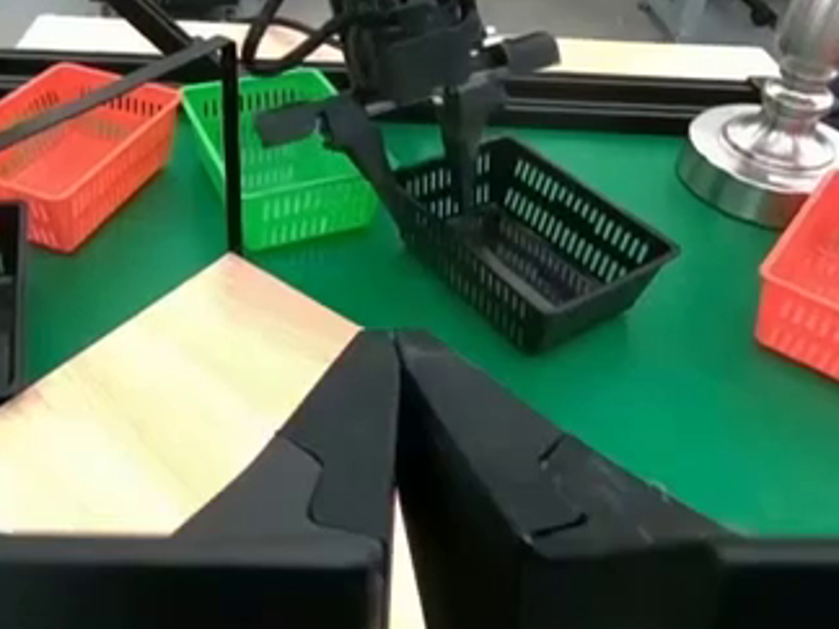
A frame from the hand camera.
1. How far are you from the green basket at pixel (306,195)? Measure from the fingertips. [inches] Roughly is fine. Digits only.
17
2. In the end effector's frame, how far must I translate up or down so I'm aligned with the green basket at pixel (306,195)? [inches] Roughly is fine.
5 down
